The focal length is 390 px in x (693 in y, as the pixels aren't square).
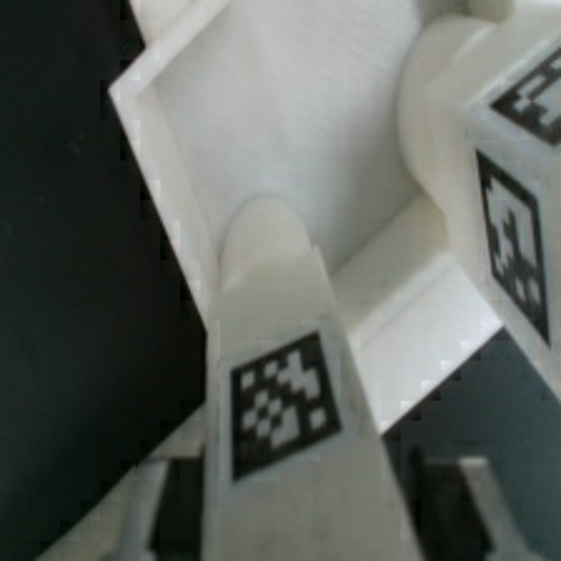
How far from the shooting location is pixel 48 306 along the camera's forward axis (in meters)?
0.135

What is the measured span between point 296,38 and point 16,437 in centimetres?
12.8

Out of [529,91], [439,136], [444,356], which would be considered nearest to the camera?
[529,91]

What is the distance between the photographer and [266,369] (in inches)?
3.23

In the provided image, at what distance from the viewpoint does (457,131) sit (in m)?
0.097

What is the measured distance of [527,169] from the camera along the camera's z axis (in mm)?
74

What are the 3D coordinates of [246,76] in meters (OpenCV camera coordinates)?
(-0.012, -0.036, 0.126)

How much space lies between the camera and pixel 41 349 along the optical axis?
138 mm

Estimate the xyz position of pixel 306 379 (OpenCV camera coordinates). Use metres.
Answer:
(0.004, 0.011, 0.076)

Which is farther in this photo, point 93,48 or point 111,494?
point 111,494

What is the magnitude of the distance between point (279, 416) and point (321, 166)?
0.238 feet

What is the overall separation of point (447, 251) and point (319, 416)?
6.8 centimetres

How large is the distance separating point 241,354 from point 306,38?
6.7 centimetres

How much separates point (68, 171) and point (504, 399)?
0.175m

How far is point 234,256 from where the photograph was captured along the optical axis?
0.394 feet

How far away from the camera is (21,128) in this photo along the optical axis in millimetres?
121

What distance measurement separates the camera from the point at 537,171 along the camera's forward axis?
71 millimetres

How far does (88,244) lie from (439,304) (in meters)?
0.114

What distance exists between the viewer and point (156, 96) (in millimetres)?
122

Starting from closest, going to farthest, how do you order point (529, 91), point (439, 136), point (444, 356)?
point (529, 91) < point (439, 136) < point (444, 356)

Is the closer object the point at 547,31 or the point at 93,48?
the point at 547,31

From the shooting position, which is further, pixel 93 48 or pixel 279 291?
pixel 93 48

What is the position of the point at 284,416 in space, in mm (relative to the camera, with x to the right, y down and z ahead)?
(0, 15, 74)
